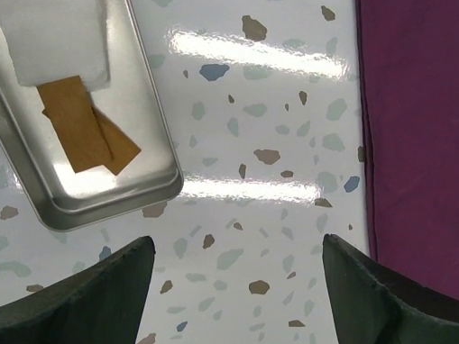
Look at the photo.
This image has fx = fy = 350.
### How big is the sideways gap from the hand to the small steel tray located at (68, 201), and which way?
left by 117 millimetres

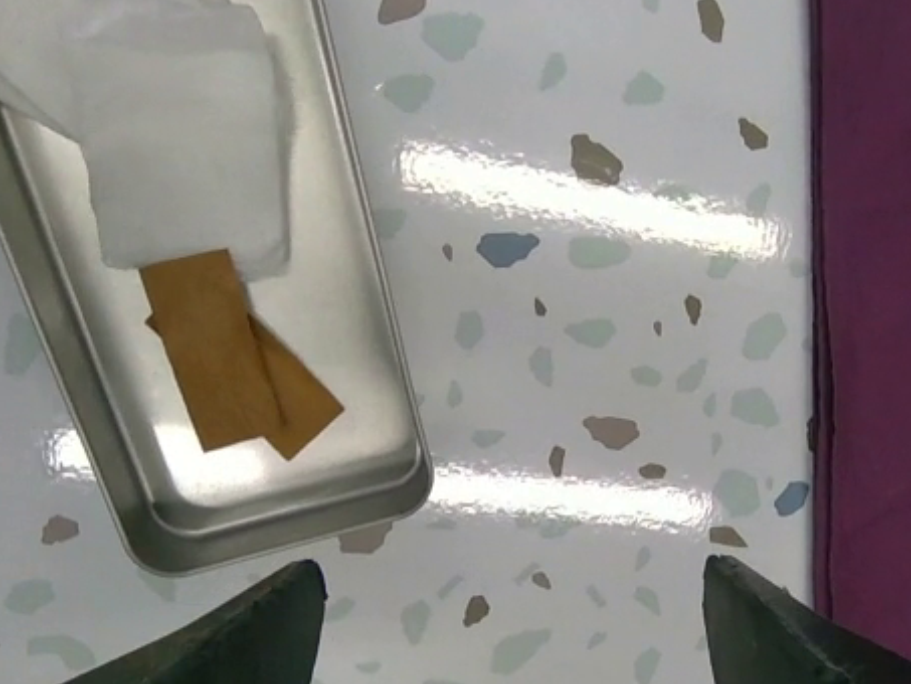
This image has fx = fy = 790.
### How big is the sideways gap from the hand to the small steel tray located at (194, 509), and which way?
left by 105 millimetres

